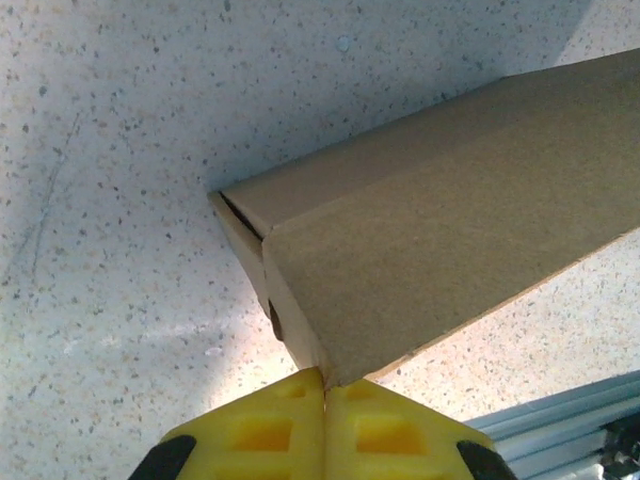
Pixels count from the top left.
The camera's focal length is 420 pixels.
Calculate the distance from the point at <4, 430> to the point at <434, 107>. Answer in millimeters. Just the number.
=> 301
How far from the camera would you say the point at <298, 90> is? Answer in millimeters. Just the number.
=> 226
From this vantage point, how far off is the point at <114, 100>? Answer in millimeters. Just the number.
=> 198
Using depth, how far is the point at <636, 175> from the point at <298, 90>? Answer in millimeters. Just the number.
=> 162
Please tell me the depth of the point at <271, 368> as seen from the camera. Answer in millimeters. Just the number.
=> 266
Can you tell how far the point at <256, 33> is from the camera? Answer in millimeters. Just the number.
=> 212
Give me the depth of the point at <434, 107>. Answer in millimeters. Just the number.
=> 248
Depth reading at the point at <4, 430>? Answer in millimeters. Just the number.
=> 220
